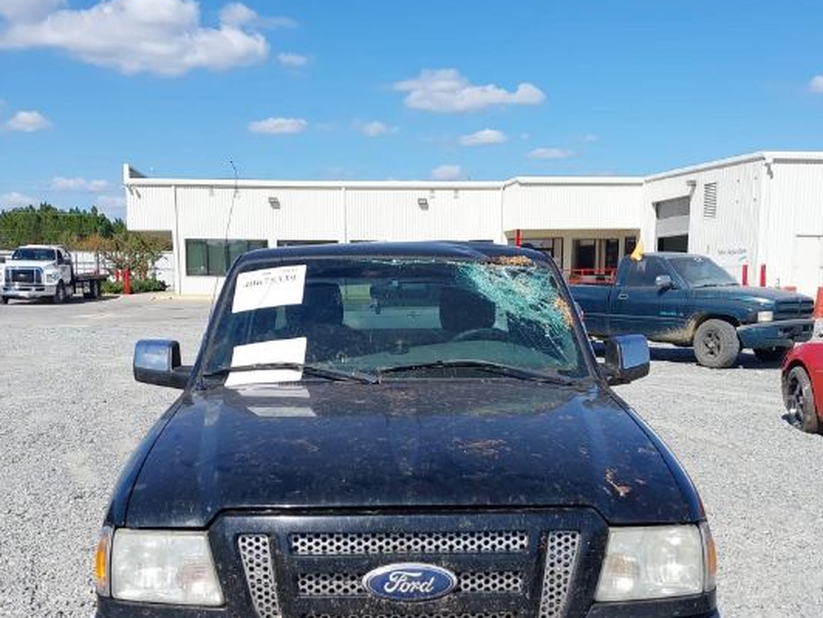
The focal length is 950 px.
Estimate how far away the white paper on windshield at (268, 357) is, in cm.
387.5
